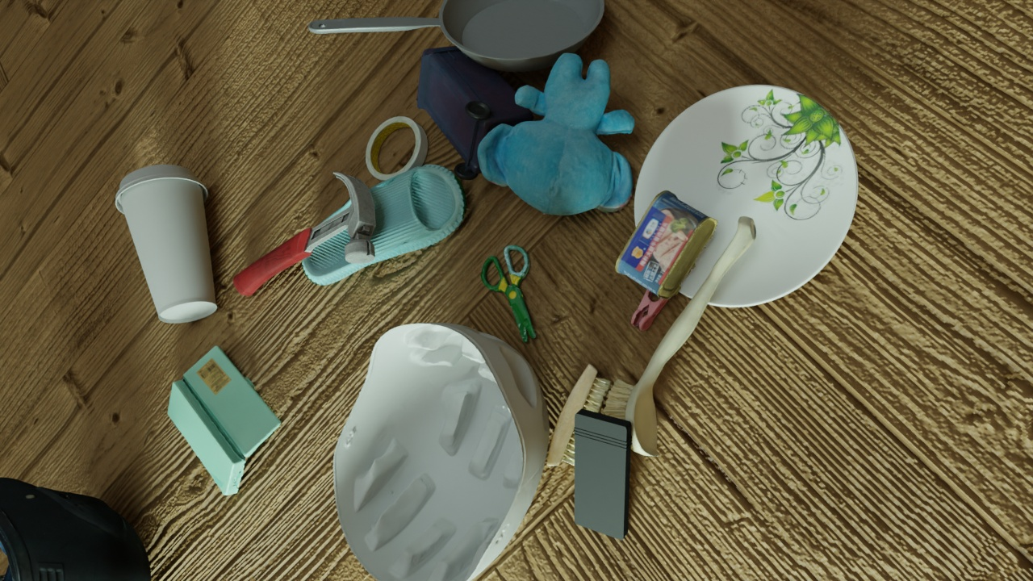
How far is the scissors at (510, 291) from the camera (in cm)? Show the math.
Edge pixels: (514, 244), (523, 342)
Real size across the view: about 11.7 cm
Size in pixels = sqrt((523 - 514)^2 + (342 - 244)^2) = 98 px
Focal length: about 740 px
Distance from the camera = focal length * real size / size in pixels = 740 * 11.7 / 98 = 88.3 cm
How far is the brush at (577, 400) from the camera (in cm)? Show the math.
Edge pixels: (597, 370), (549, 467)
Real size across the view: about 11.6 cm
Size in pixels = sqrt((597 - 549)^2 + (467 - 370)^2) = 108 px
Distance from the camera = focal length * real size / size in pixels = 740 * 11.6 / 108 = 79.5 cm
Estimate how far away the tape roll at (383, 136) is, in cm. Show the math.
Edge pixels: (395, 116), (395, 176)
Real size across the view: about 8.3 cm
Size in pixels = 176 - 116 = 60 px
Distance from the camera = focal length * real size / size in pixels = 740 * 8.3 / 60 = 102.4 cm
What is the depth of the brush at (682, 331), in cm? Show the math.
Edge pixels: (741, 218), (634, 452)
Real size across the view: about 26.0 cm
Size in pixels = sqrt((741 - 634)^2 + (452 - 218)^2) = 257 px
Distance from the camera = focal length * real size / size in pixels = 740 * 26.0 / 257 = 74.9 cm
